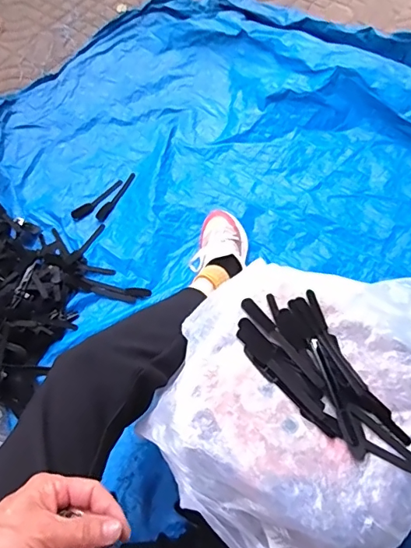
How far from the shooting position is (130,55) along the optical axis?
126.6 centimetres

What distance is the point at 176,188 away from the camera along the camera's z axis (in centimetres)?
103.5

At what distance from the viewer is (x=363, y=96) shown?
1.11 meters

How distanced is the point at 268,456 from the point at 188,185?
0.65 m

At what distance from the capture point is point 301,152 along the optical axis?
3.604 ft

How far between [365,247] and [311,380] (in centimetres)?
48.0

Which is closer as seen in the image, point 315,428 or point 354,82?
point 315,428

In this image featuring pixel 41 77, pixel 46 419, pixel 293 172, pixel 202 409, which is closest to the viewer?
pixel 46 419

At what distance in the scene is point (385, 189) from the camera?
1.05 meters

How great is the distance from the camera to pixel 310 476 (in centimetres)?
54.0

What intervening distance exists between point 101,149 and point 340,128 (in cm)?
56.8

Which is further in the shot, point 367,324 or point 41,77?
point 41,77

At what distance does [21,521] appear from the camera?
311 mm

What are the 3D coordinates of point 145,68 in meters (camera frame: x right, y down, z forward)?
(-0.160, -0.541, 1.242)

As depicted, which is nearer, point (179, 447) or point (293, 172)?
point (179, 447)

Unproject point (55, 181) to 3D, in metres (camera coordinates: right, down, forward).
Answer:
(-0.347, -0.213, 1.063)

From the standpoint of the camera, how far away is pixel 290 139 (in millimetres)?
1114

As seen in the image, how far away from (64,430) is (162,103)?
0.90m

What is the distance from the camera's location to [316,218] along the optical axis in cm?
101.5

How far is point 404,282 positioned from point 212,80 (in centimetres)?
75.6

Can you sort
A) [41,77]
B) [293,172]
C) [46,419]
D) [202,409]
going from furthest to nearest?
[41,77], [293,172], [202,409], [46,419]

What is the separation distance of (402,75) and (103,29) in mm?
798

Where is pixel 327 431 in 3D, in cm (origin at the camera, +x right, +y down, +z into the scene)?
(14.2, 18.7, 56.4)
